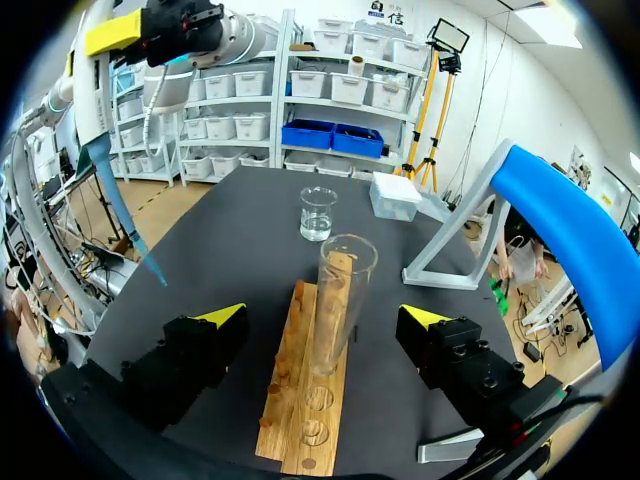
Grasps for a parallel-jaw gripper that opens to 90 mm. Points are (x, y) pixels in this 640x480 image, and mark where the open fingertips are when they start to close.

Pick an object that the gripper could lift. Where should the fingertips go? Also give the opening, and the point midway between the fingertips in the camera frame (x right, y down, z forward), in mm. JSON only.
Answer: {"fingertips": [[294, 207], [340, 212]], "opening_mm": 84, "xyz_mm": [-11, -43, 384]}

